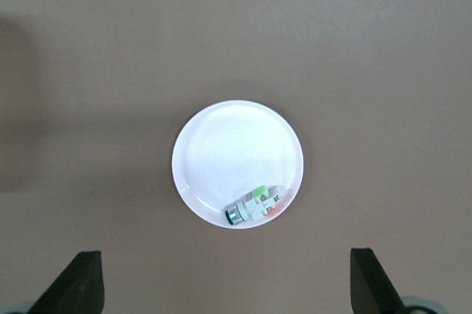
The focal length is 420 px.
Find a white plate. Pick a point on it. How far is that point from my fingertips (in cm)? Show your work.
Where the fingertips would meet: at (226, 257), depth ≈ 16.4 cm
White plate: at (236, 146), depth ≈ 60.4 cm
Forward = object depth − fingertip depth = 60.4 − 16.4 = 44.0 cm
Right of the fingertips ≈ -1.5 cm
Down from the fingertips ≈ 0.1 cm
Total distance = √(forward² + right² + down²) = √(44.0² + (-1.5)² + 0.1²) = 44.0 cm
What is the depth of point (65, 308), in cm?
12.0
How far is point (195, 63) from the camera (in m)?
0.593
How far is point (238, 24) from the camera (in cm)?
58.6
